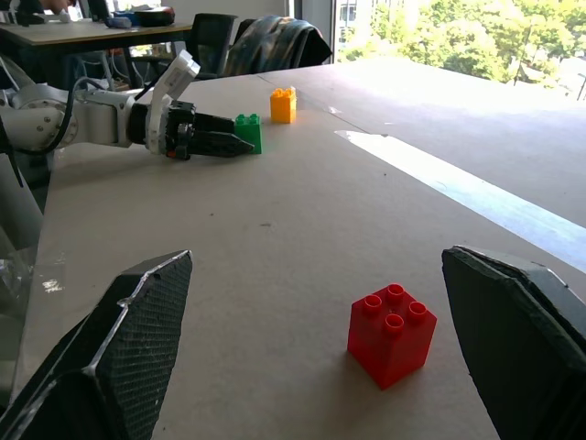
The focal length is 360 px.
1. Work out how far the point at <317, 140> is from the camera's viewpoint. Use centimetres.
approx. 48.2 cm
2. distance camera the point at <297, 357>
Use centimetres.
approx. 21.0 cm
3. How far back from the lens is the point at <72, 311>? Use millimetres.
approx. 246 mm
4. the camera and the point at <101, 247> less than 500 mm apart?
yes
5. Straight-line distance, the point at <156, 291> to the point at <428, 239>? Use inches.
approx. 10.3 in
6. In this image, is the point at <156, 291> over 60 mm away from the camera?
yes
